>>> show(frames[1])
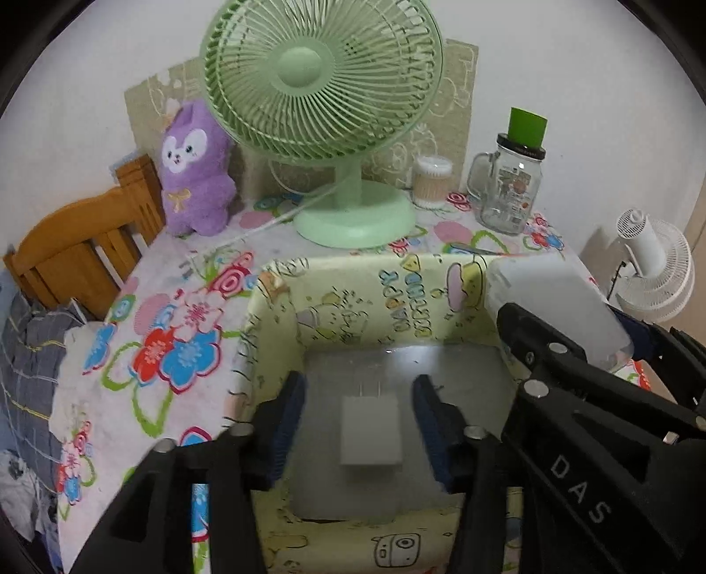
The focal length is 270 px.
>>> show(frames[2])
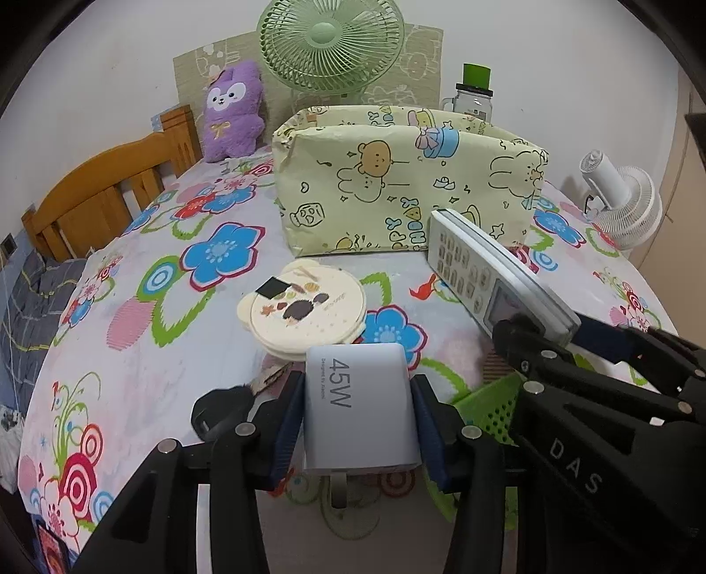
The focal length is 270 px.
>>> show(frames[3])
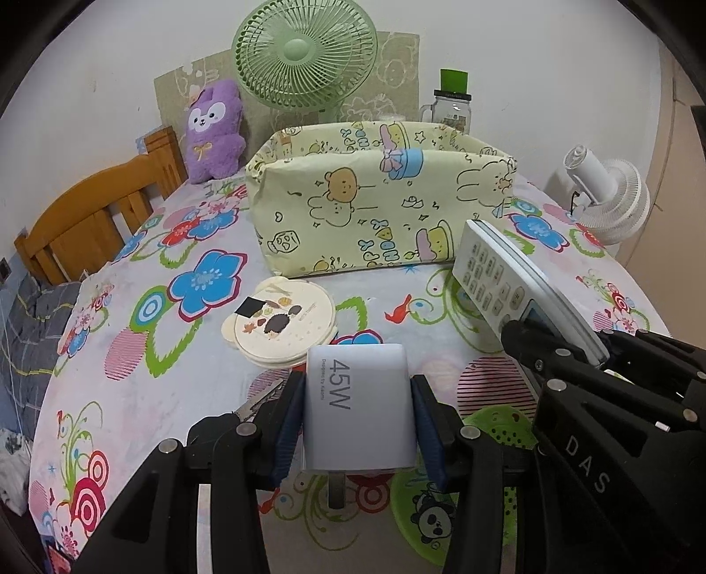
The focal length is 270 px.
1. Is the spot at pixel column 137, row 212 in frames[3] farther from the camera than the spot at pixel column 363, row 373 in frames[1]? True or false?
true
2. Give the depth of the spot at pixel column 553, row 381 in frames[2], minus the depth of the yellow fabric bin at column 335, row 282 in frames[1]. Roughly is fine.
-95 millimetres
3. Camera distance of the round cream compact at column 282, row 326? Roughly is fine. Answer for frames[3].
approximately 173 millimetres
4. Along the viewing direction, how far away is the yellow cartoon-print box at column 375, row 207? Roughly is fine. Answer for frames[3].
approximately 171 millimetres
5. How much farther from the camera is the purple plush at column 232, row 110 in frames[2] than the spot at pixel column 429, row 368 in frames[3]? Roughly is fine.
213 millimetres
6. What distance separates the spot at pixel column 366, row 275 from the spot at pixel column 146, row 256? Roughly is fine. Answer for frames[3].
approximately 290 millimetres
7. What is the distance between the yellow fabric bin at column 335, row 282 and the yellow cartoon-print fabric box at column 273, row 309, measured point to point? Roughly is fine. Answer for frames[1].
approximately 42 millimetres
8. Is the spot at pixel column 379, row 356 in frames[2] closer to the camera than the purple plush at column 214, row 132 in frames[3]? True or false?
true
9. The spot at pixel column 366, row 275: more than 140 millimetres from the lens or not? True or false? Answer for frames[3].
true
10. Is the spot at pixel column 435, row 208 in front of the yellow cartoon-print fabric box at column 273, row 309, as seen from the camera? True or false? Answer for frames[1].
false
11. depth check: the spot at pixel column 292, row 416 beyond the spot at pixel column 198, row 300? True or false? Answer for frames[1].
false
